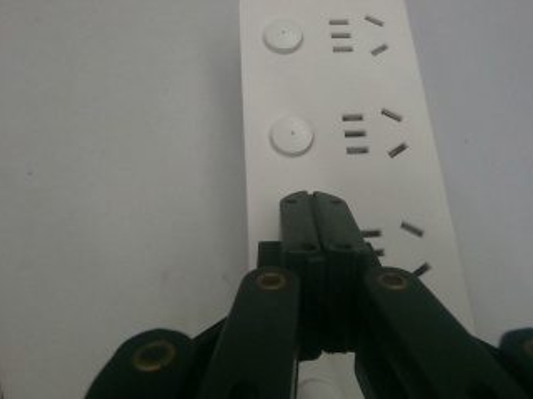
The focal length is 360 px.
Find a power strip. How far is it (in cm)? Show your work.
Position in the image: (338, 133)
Edge pixels: (247, 169), (437, 162)
Span in the image = √((437 − 247)² + (169 − 162)²) = 190 px
Real span ≈ 6.6 cm
Depth = focal length × real span / span in the image = 360 × 6.6 / 190 = 12.5 cm
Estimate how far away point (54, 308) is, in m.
0.134
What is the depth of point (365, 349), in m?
0.071
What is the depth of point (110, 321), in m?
0.133
